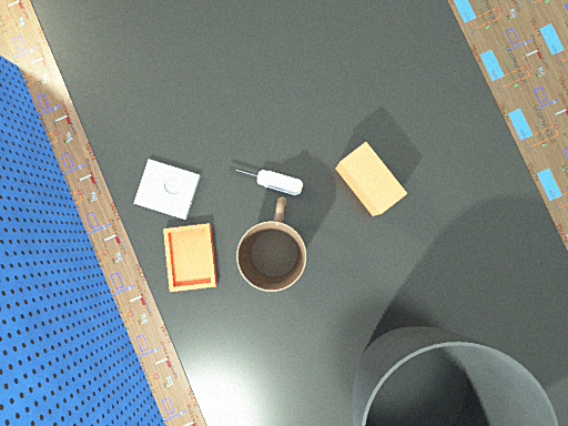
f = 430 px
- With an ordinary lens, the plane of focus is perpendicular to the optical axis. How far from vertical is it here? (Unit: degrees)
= 87
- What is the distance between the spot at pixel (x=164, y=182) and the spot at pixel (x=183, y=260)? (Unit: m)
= 0.102
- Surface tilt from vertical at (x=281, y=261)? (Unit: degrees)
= 90
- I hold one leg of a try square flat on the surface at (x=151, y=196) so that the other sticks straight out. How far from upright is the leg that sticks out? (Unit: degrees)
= 0
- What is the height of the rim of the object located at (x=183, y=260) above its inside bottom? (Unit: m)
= 0.008
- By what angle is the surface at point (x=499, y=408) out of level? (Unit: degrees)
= 82
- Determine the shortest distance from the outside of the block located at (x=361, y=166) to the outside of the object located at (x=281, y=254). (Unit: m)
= 0.077
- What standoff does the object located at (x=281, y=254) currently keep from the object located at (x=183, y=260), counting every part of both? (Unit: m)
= 0.045
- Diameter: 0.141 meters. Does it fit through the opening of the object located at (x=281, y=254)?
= no
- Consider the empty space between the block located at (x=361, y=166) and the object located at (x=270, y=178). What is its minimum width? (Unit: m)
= 0.047
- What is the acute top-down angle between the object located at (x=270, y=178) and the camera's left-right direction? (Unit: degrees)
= 17
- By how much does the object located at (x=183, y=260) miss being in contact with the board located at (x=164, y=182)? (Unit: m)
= 0.009
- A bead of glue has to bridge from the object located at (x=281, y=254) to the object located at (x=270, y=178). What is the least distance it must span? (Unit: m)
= 0.021
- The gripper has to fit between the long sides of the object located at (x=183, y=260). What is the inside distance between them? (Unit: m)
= 0.047
